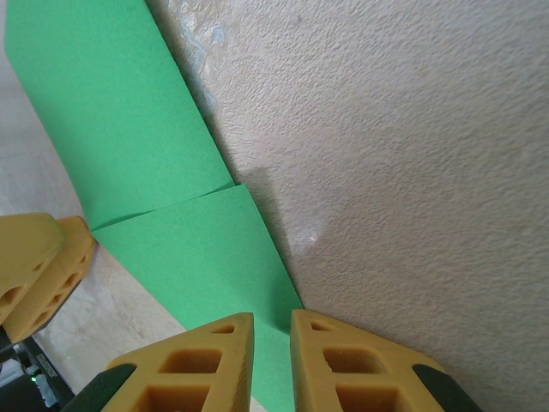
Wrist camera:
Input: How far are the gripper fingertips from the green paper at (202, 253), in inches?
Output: 1.3
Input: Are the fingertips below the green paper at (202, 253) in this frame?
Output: yes
